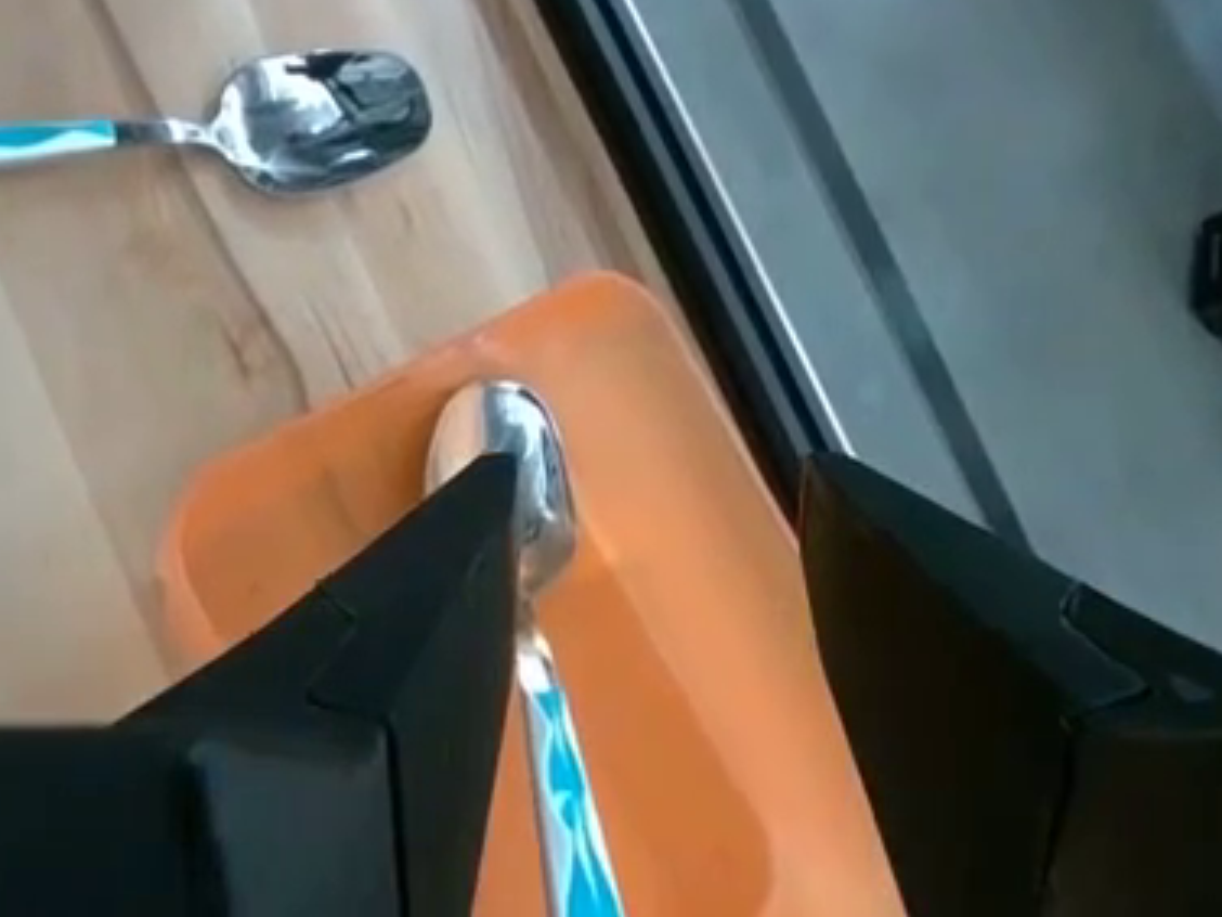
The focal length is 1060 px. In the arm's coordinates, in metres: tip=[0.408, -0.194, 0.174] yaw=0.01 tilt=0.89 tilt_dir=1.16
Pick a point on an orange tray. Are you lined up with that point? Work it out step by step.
Orange tray: at (674, 612)
Spot straight below the gripper: (297, 674)
Error right in the image ≈ 0.098 m
Error up in the image ≈ 0.021 m
Image right, in the arm's axes = (cos(yaw), sin(yaw)) = (cos(0.01), sin(0.01)) = (1.000, 0.010)
Image up, in the arm's axes = (-sin(yaw), cos(yaw)) = (-0.010, 1.000)
Move = error right × image right + error up × image up = 0.098 × (1.000, 0.010) + 0.021 × (-0.010, 1.000) = (0.098, 0.022) m
Goal = tip + move = (0.408, -0.194) + (0.098, 0.022) = (0.506, -0.172) m
Distance to move = √(0.098² + 0.022²) = 0.100 m
Lined up (within 0.02 m)? 0.100 ≥ 0.02, so no
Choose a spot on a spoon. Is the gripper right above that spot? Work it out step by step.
Spoon: at (320, 121)
Spot straight below the gripper: (297, 674)
Error right in the image ≈ -0.017 m (measured in the arm's xy plane; from this camera angle, the point appears right of the landing spot)
Error up in the image ≈ 0.136 m
Image right, in the arm's axes = (cos(yaw), sin(yaw)) = (cos(0.01), sin(0.01)) = (1.000, 0.010)
Image up, in the arm's axes = (-sin(yaw), cos(yaw)) = (-0.010, 1.000)
Move = error right × image right + error up × image up = -0.017 × (1.000, 0.010) + 0.136 × (-0.010, 1.000) = (-0.018, 0.136) m
Goal = tip + move = (0.408, -0.194) + (-0.018, 0.136) = (0.390, -0.058) m
Distance to move = √((-0.018)² + 0.136²) = 0.137 m
Lined up (within 0.02 m)? 0.137 ≥ 0.02, so no
